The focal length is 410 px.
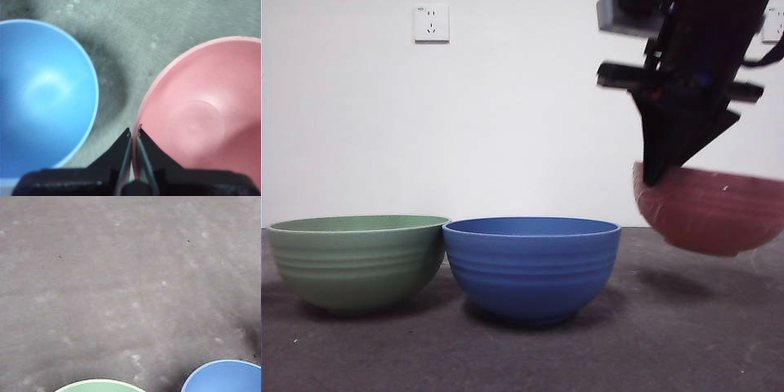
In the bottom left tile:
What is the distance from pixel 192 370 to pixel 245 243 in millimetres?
323

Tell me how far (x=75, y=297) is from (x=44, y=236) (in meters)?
0.129

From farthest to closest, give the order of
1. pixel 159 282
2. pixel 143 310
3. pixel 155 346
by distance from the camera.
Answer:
pixel 159 282 > pixel 143 310 > pixel 155 346

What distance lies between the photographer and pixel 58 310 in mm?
537

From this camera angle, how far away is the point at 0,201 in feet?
2.191

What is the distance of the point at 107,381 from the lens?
15.30 inches

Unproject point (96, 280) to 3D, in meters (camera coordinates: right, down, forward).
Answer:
(-0.049, -0.018, 0.591)

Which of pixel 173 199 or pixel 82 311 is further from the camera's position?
pixel 173 199

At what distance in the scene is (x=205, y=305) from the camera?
1.986ft

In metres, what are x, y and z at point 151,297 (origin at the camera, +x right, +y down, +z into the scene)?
(0.030, 0.006, 0.592)

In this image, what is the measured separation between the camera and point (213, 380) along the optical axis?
1.468 feet

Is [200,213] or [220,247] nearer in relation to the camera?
[220,247]

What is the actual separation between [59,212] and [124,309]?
0.712ft

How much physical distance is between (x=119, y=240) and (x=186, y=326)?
0.192m

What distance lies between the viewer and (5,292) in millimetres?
538

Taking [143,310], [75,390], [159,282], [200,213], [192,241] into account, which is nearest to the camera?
[75,390]

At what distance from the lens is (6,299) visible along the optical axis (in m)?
0.530

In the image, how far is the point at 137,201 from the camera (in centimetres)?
76.0

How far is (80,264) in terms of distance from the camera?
60.8cm

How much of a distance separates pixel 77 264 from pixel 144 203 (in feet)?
0.721

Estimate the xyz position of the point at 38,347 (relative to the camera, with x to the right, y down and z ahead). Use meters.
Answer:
(-0.110, 0.064, 0.489)

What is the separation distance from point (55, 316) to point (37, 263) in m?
0.102

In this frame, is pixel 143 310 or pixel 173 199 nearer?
pixel 143 310
